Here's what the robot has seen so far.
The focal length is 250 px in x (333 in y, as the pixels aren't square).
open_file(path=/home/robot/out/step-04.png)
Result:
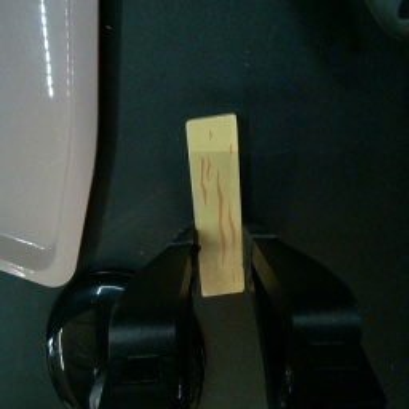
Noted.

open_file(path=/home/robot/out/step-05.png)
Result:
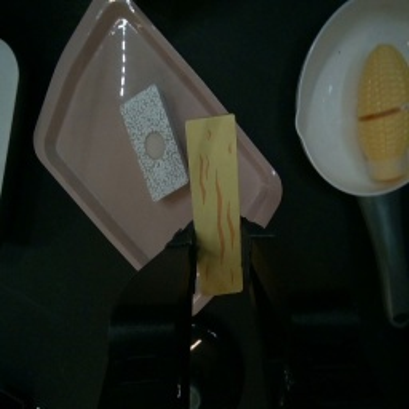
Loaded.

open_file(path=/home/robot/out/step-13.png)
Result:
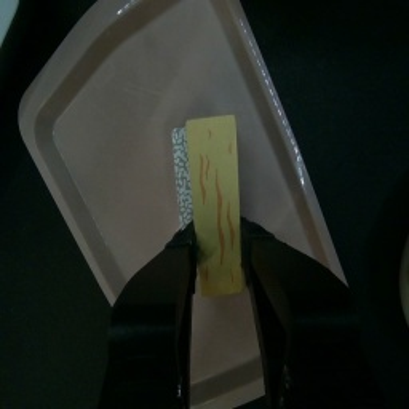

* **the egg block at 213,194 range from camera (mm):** 125
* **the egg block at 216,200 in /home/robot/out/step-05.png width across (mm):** 23
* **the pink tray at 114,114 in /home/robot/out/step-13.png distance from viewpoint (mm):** 160
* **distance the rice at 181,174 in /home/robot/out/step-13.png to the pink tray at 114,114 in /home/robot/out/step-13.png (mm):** 57
